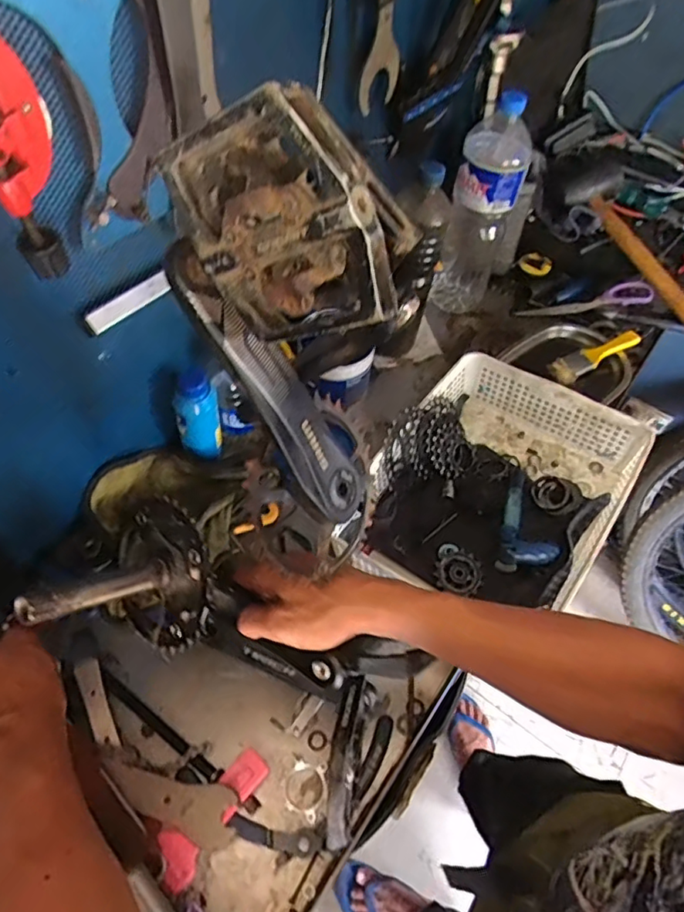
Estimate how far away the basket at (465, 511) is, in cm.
65.7
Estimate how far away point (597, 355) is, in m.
0.816
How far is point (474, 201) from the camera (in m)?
0.770
